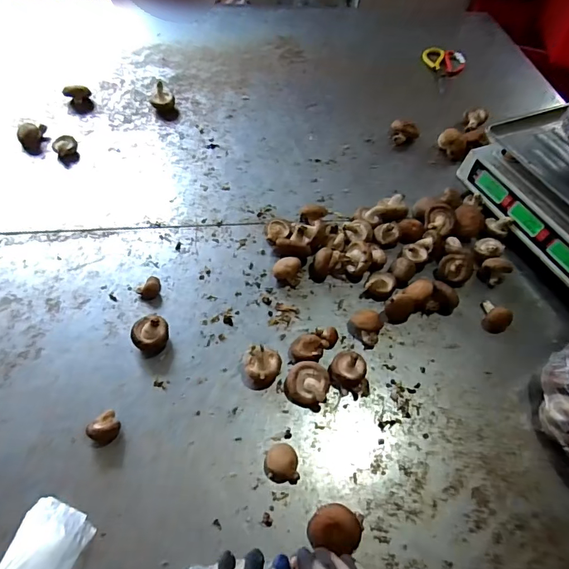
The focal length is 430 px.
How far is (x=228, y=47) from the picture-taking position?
1051mm

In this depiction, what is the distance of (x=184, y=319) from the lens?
596mm

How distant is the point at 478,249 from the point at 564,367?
0.750 ft

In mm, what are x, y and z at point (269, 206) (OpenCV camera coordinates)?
(-27, -135, 739)

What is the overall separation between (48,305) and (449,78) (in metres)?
1.01

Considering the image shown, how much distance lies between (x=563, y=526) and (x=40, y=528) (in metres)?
0.56

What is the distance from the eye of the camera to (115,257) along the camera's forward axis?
64.6cm

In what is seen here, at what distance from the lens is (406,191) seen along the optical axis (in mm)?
788

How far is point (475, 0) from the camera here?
1.99m

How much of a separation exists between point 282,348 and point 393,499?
0.23 metres

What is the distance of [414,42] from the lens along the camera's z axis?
1198mm

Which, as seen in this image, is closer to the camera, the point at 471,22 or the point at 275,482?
the point at 275,482

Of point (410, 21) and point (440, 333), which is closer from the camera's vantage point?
point (440, 333)

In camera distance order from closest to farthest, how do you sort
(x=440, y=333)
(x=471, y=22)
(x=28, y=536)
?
(x=28, y=536), (x=440, y=333), (x=471, y=22)

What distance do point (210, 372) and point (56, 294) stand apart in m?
0.25

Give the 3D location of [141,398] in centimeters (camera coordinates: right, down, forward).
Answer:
(-17.8, 14.2, 53.1)

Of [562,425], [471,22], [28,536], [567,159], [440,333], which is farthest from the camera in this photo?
[471,22]

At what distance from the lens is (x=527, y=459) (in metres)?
0.53

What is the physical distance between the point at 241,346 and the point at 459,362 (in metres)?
0.31

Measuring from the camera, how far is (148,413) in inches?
20.47

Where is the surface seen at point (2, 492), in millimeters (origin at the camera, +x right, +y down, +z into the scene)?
(-302, 223, 456)

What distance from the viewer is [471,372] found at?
0.59 m

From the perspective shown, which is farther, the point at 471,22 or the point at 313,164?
the point at 471,22
